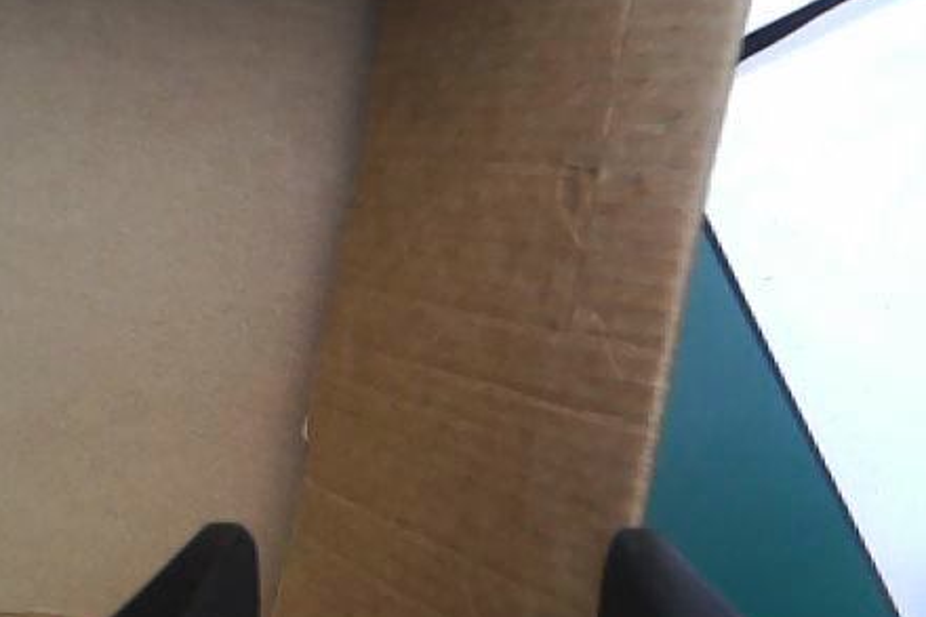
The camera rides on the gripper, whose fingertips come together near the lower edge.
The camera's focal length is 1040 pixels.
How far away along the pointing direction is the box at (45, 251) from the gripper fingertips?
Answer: 15 cm
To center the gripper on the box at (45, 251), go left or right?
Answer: left
